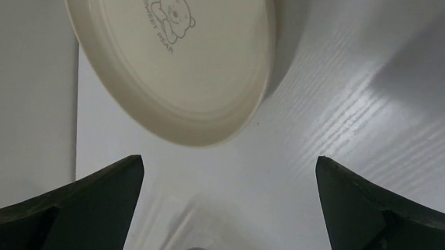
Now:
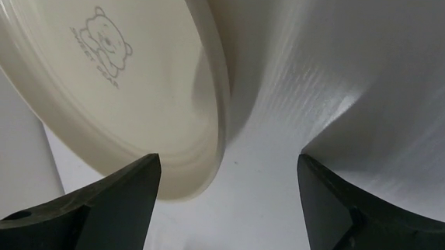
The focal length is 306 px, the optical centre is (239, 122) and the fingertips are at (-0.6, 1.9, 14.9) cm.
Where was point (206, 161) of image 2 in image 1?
[238, 117]
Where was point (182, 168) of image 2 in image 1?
[209, 124]
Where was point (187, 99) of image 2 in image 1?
[233, 67]
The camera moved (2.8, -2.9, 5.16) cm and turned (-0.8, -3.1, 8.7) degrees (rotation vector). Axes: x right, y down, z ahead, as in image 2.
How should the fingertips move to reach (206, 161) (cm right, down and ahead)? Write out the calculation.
Match in image 1: (238, 117)
Lens distortion: small
Without the rotation = (238, 117) rotated by (0.8, 3.1, -8.7) degrees = (253, 112)
Shift in y = 112 - 161 = -49 px
Pixels from centre = 112 - 122 = -10 px
Depth = (focal length * move down - pixels from centre * move ahead) / shift = (306 * (-2.9) - (-10) * 5.16) / (-49) = (-887.4 - (-51.6)) / (-49) = -835.8 / (-49) = 17.1 cm
Right of the camera = (x - centre x) * depth / focal length = (206 - 239) * 17.1 / 306 = -1.8 cm
Down from the camera = (y - centre y) * depth / focal length = (161 - 122) * 17.1 / 306 = 2.2 cm
From the fingertips = (right, down, depth) - fingertips = (-1.8, 2.2, 17.1) - (-0.6, 1.9, 14.9) = (-1.2, 0.3, 2.2) cm
Is that point where the fingertips would close? maybe
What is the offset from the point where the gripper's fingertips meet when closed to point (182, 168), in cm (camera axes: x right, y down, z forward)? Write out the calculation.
Match in image 1: (209, 124)
Lens distortion: small
Without the rotation = (209, 124) rotated by (0.8, 3.1, -8.7) degrees = (226, 123)
Shift in y = 123 - 168 = -45 px
Pixels from centre = 123 - 122 = 1 px
Depth = (focal length * move down - pixels from centre * move ahead) / shift = (306 * (-2.9) - 1 * 5.16) / (-45) = (-887.4 - 5.16) / (-45) = -892.56 / (-45) = 19.8 cm
Right of the camera = (x - centre x) * depth / focal length = (182 - 239) * 19.8 / 306 = -3.7 cm
Down from the camera = (y - centre y) * depth / focal length = (168 - 122) * 19.8 / 306 = 3.0 cm
From the fingertips = (right, down, depth) - fingertips = (-3.7, 3.0, 19.8) - (-0.6, 1.9, 14.9) = (-3.1, 1.1, 4.9) cm
Is that point where the fingertips would close? no
